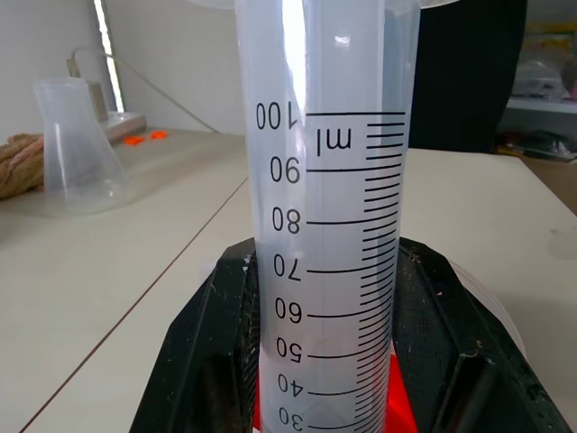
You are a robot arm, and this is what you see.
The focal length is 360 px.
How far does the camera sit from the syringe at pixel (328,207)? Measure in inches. ~2.7 in
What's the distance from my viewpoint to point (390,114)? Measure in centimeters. ~6.7 cm
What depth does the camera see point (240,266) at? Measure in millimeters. ~77 mm
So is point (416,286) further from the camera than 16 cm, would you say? no
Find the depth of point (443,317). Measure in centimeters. ~6.3 cm
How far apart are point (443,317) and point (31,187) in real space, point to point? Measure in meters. ~0.506 m
